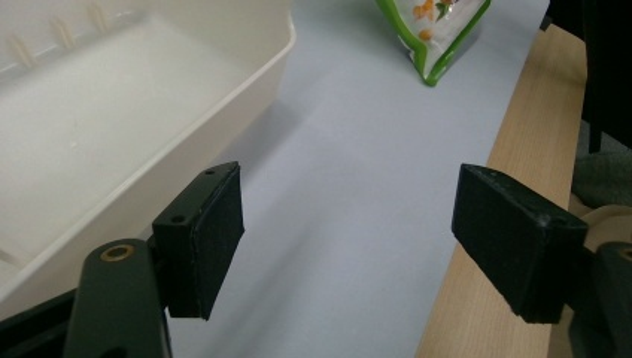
From the lens, pixel <112, 20> is about 21.8 cm away.
The camera sees pixel <541, 269> at a depth of 7.1 cm.
Taking pixel <40, 296> as the reference, pixel <115, 79> is farther away by 9.5 cm.
The distance from the camera to pixel <385, 106> is 24.2 cm.
